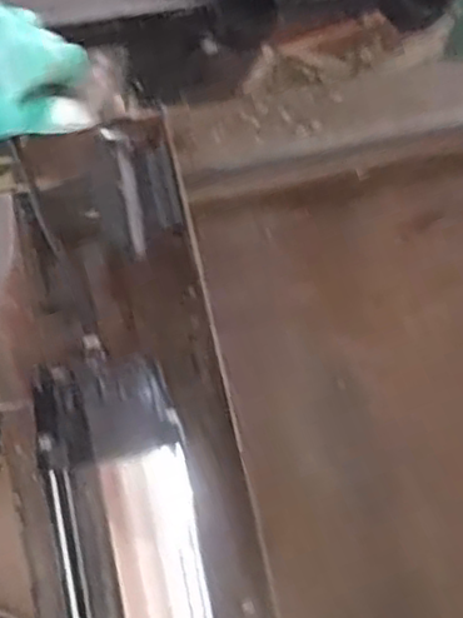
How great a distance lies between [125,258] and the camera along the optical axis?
0.566m

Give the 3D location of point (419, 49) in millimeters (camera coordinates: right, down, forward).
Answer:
(144, -202, 622)

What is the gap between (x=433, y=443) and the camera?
31.76 inches

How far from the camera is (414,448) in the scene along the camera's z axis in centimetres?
80.8

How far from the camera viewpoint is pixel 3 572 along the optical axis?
4.007ft

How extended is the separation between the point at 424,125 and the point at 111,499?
39.0 centimetres

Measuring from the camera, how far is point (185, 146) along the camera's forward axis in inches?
23.38

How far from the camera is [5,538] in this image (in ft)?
4.042

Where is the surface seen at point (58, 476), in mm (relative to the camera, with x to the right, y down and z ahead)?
(-102, 96, 470)

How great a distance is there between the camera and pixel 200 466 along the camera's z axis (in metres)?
0.576

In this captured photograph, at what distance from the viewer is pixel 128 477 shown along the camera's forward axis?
0.474 m

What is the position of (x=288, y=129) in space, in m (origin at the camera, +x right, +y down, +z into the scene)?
(0.042, -0.138, 0.606)

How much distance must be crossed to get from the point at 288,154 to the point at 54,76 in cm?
20.6

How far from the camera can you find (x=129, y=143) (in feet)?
1.848
